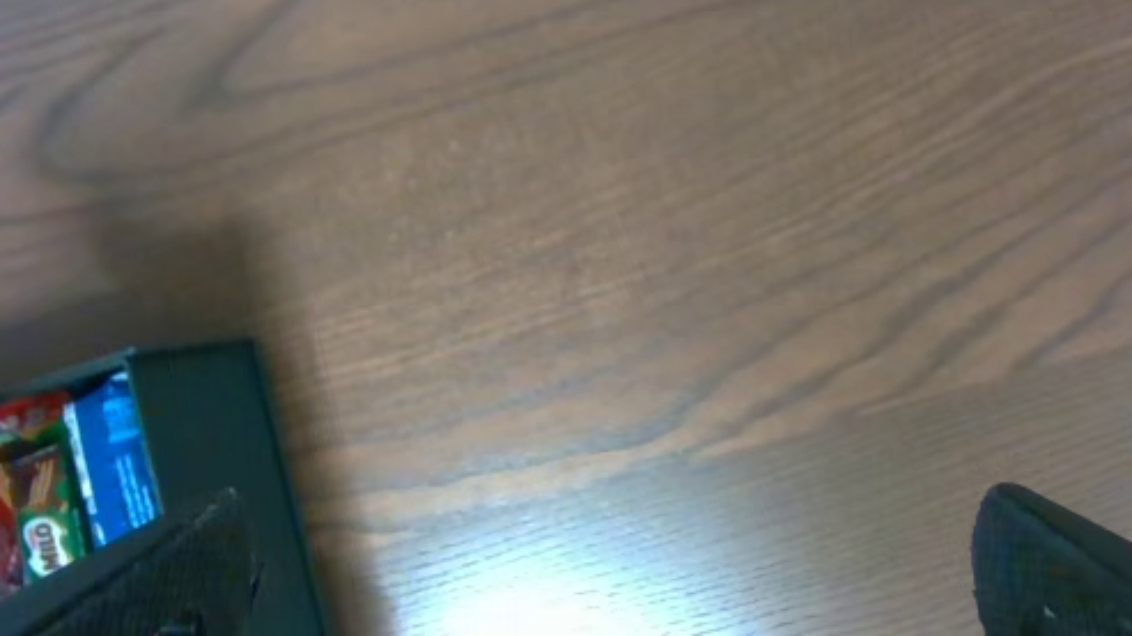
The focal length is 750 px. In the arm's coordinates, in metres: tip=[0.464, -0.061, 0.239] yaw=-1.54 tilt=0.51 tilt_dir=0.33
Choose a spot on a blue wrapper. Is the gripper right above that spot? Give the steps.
Blue wrapper: at (106, 435)
Spot straight below the gripper: (694, 382)
Gap right in the picture ≈ -0.241 m
Gap up in the picture ≈ -0.022 m
Picture right, in the arm's axes = (cos(yaw), sin(yaw)) = (cos(-1.54), sin(-1.54)) = (0.031, -1.000)
Picture up, in the arm's axes = (-sin(yaw), cos(yaw)) = (1.000, 0.031)
Move = gap right · picture right + gap up · picture up = -0.241 · (0.031, -1.000) + (-0.022) · (1.000, 0.031) = (-0.029, 0.240) m
New position = tip + move = (0.464, -0.061) + (-0.029, 0.240) = (0.435, 0.179) m
Distance to move = √((-0.029)² + 0.240²) = 0.242 m
Lined up (within 0.02 m)? 0.242 ≥ 0.02, so no
